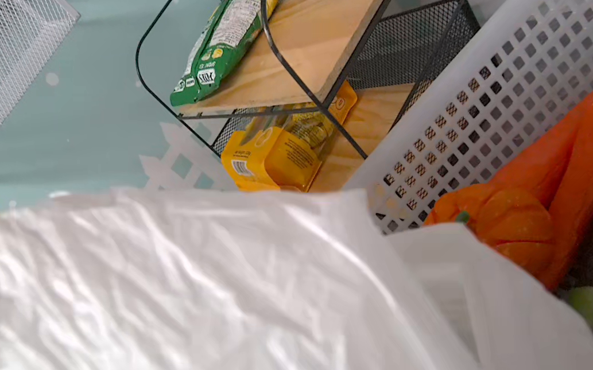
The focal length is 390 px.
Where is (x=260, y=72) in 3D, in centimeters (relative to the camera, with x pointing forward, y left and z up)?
(37.3, 3.7, 10.0)

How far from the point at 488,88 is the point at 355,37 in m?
0.102

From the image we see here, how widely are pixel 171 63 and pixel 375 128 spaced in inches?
13.16

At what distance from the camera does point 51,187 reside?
497 mm

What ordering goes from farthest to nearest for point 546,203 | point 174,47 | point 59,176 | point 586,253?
point 174,47 > point 59,176 > point 546,203 > point 586,253

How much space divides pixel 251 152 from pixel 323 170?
3.60 inches

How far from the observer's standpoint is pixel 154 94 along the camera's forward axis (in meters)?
0.567

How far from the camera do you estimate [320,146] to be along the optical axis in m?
0.486

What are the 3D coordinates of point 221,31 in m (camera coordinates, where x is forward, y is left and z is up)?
(0.422, 0.085, 0.157)

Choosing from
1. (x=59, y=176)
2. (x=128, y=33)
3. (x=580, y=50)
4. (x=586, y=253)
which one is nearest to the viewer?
(x=586, y=253)

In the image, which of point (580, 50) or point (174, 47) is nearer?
point (580, 50)

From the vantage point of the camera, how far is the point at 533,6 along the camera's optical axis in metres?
0.303

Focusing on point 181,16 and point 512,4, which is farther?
point 181,16

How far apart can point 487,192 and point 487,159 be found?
0.071 meters

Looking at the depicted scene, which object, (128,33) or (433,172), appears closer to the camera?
(433,172)

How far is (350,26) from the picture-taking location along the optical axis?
304mm

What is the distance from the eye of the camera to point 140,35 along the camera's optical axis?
0.563 meters

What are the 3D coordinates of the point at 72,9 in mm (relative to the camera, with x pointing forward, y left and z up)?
(371, 231, 170)

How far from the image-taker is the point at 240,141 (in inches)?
21.05

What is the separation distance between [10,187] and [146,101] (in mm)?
226

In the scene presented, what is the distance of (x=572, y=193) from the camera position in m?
0.276

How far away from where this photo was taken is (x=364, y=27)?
299 mm

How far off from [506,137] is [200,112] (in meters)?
0.306
